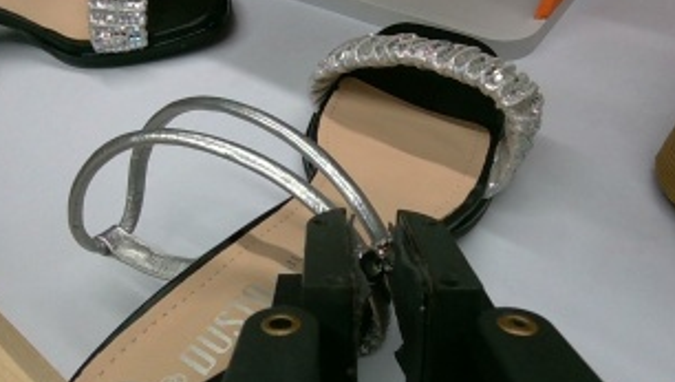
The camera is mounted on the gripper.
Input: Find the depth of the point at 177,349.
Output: Along the camera's viewing axis, the point at 177,349 is 3.6 inches out.
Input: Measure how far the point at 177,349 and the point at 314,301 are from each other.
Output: The distance of the point at 177,349 from the point at 314,301 is about 1.3 inches.
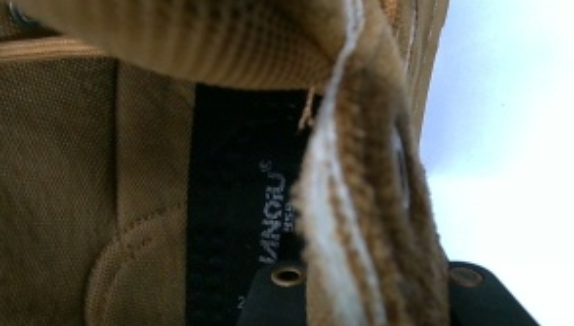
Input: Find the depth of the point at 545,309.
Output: Along the camera's viewing axis, the point at 545,309 is 13.3 inches out.
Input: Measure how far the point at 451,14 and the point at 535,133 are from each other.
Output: The distance of the point at 451,14 from the point at 535,133 is about 4.8 inches.
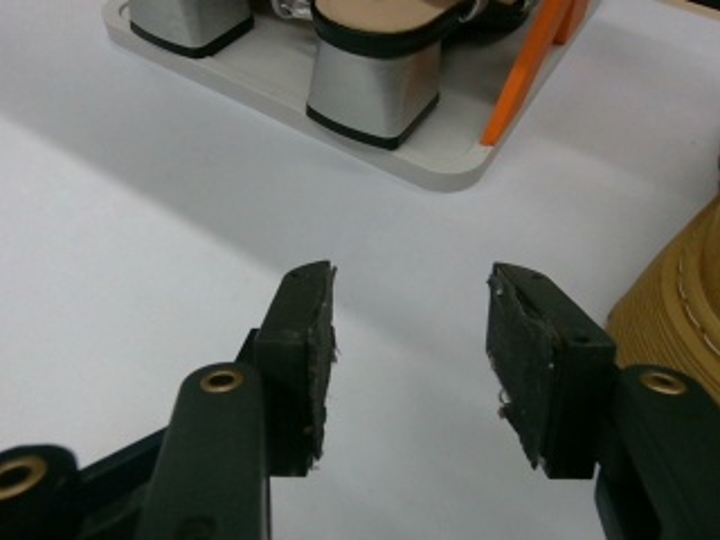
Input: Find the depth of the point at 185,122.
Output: Along the camera's viewing axis, the point at 185,122 is 9.8 inches out.
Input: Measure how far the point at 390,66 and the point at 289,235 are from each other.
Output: The distance of the point at 390,66 from the point at 289,235 is about 3.2 inches.
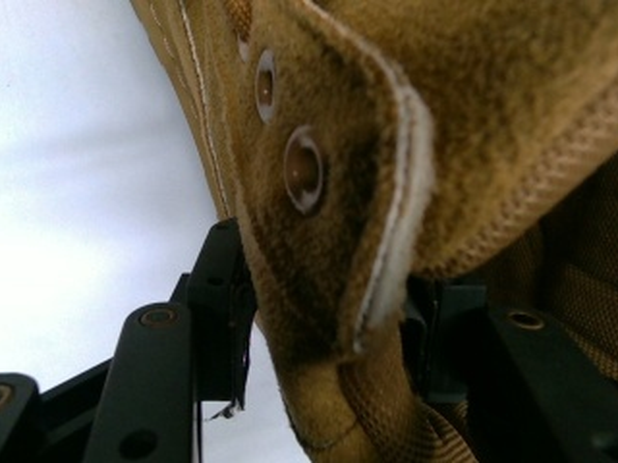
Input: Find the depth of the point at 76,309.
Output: Along the camera's viewing axis, the point at 76,309 is 7.0 inches out.
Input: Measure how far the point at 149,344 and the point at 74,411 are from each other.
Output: The distance of the point at 149,344 from the point at 74,411 is about 0.6 inches.
